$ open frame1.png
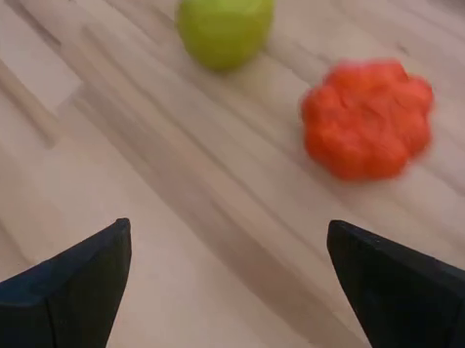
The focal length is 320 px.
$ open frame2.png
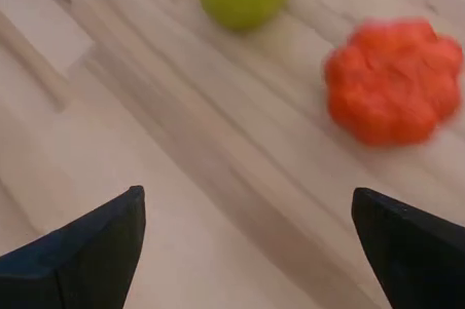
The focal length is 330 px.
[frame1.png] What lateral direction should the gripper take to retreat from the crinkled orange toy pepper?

left

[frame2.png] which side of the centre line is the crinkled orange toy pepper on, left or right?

right

